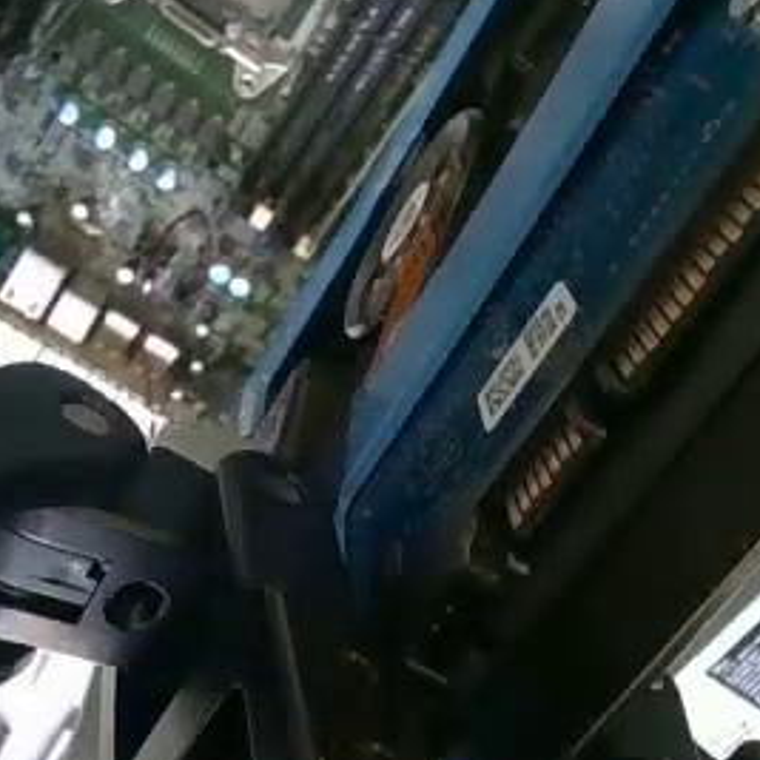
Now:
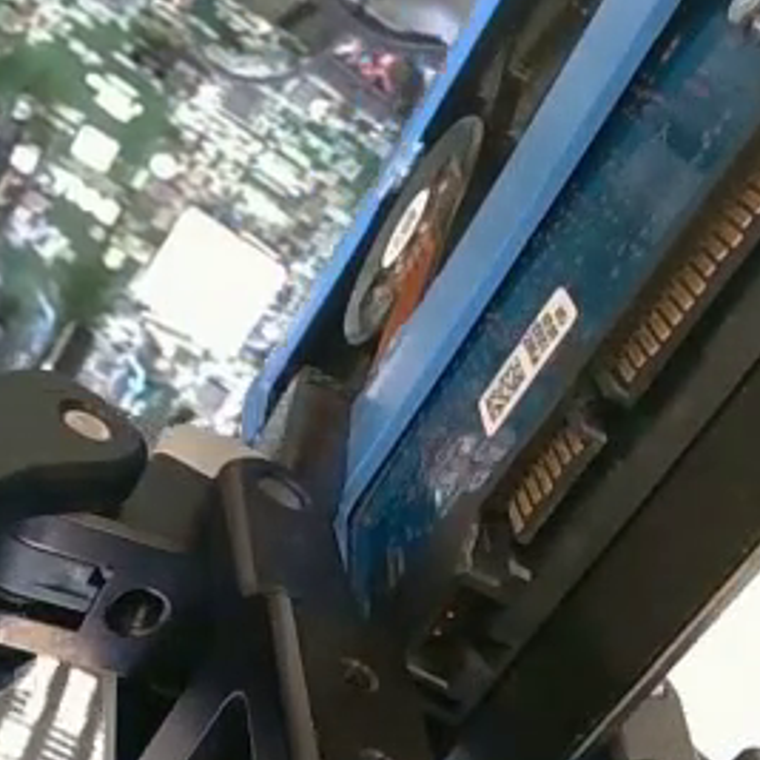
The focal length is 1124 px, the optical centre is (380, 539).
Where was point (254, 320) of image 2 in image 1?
hidden
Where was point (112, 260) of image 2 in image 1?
hidden
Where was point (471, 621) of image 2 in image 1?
moved
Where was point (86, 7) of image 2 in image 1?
out of view
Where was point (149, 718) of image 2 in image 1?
on the gripper
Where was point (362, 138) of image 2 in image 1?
out of view
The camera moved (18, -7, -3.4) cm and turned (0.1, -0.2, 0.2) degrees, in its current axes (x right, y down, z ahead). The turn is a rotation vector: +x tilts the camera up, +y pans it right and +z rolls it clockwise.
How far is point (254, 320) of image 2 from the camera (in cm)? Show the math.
In image 1: hidden, so can't triangulate
Depth by eye ~ 45.3 cm
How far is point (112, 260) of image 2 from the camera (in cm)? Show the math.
In image 1: hidden, so can't triangulate
Depth by eye ~ 44.0 cm
